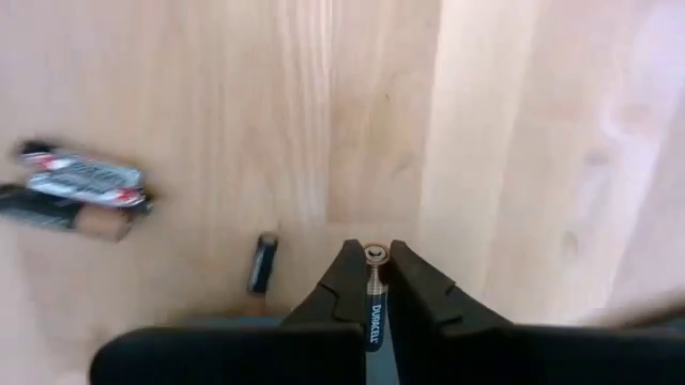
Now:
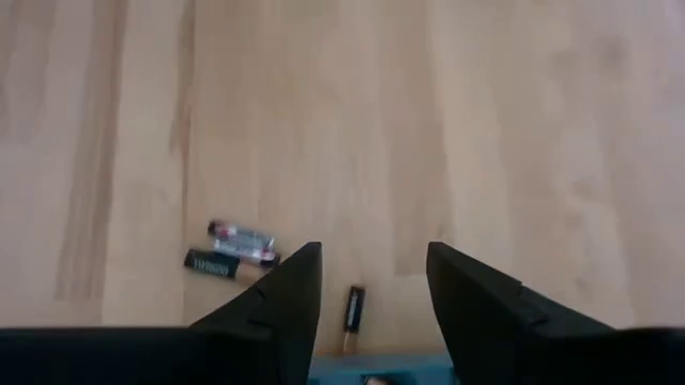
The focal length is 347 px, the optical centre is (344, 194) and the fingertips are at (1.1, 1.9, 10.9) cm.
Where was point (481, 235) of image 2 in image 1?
[461, 171]
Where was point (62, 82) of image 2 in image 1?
out of view
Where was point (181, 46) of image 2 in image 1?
out of view
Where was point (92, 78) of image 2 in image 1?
out of view
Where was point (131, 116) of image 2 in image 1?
out of view
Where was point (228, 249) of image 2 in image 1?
[60, 189]
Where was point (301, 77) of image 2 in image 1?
out of view
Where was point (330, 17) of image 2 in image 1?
out of view
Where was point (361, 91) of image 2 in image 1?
out of view
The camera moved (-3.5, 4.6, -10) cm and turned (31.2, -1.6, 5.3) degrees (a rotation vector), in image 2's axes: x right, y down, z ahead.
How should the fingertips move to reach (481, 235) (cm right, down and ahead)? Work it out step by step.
In image 1: (461, 171)
Lens distortion: small
With the camera's turn undone = (461, 171) rotated by (-31.2, 1.6, -5.3) degrees = (493, 361)
Shift in y = 361 - 235 = 126 px
Pixels from centre = 361 - 194 = 167 px
Depth = (focal length × move down - pixels from centre × move ahead) / shift = (347 × 4.6 - 167 × (-10)) / 126 = (1596.2 - (-1670)) / 126 = 3266.2 / 126 = 25.9 cm
Right of the camera = (x - centre x) × depth / focal length = (481 - 344) × 25.9 / 347 = 10.2 cm
Down from the camera = (y - centre y) × depth / focal length = (235 - 194) × 25.9 / 347 = 3.1 cm
Offset = (right, down, depth) - fingertips = (10.2, 3.1, 25.9) - (1.1, 1.9, 10.9) = (9.1, 1.2, 15.0) cm
If I closed now, would that point be between the fingertips? no
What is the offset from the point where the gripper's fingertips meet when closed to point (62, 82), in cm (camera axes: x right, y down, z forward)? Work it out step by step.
In image 1: out of view, so can't triangulate
Estimated depth ≈ 23.5 cm
Right of the camera ≈ -19.3 cm
Down from the camera ≈ -7.6 cm
Offset = (right, down, depth) - fingertips = (-19.3, -7.6, 23.5) - (1.1, 1.9, 10.9) = (-20.4, -9.5, 12.6) cm
If I closed now, would that point be between the fingertips? no
